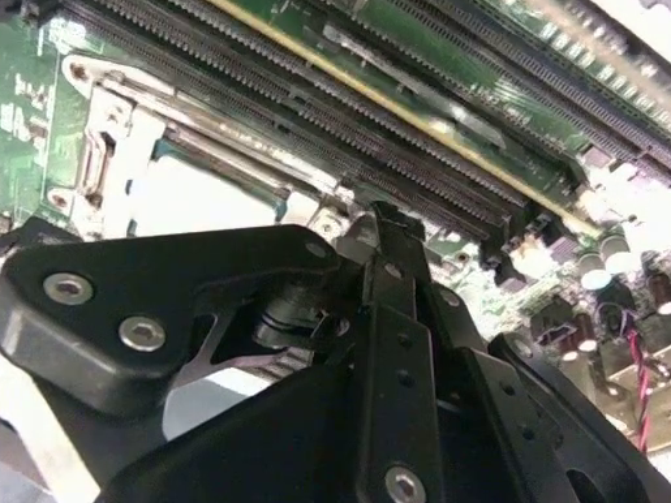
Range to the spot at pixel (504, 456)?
That's 74 mm.
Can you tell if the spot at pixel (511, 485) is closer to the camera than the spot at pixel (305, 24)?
Yes
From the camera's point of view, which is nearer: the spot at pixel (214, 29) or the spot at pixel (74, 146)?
The spot at pixel (214, 29) is in front.
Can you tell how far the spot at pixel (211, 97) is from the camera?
Around 142 mm.
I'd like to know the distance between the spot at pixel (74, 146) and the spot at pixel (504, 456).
My estimate is 154 mm.
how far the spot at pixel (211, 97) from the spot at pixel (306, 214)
About 44 mm.
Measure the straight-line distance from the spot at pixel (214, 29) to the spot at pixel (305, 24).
The distance is about 24 mm.
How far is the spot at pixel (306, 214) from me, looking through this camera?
161 mm, roughly.
